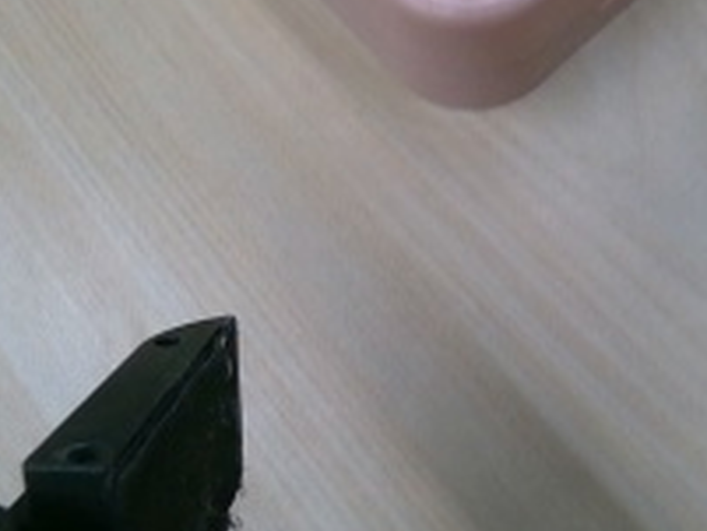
Estimate the distance that separates the pink soap dish @ 473,12 and the spot at pixel 346,392.
(A) 7.6 cm
(B) 5.1 cm
(C) 11.3 cm
-> (A) 7.6 cm
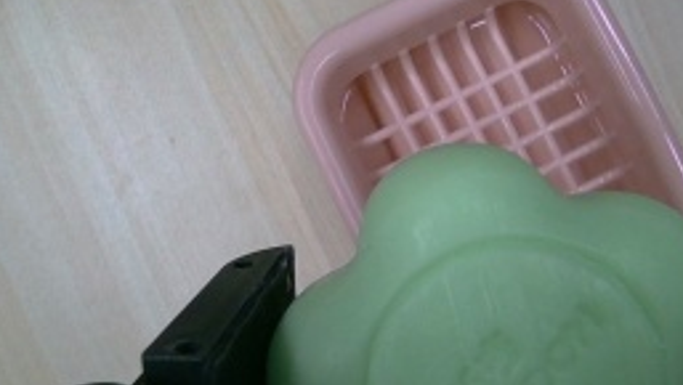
Estimate the distance that separates the pink soap dish @ 641,144 and the spot at pixel 57,282.
(A) 17.8 cm
(B) 12.5 cm
-> (A) 17.8 cm
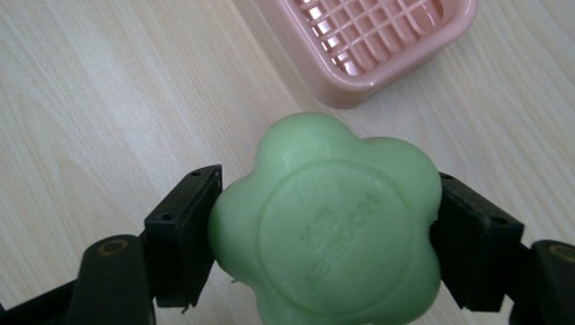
Estimate the distance that separates the green flower-shaped soap @ 326,229 and the spot at pixel 490,67.
(A) 26.0 cm
(B) 10.5 cm
(C) 40.9 cm
(D) 16.5 cm
-> (D) 16.5 cm
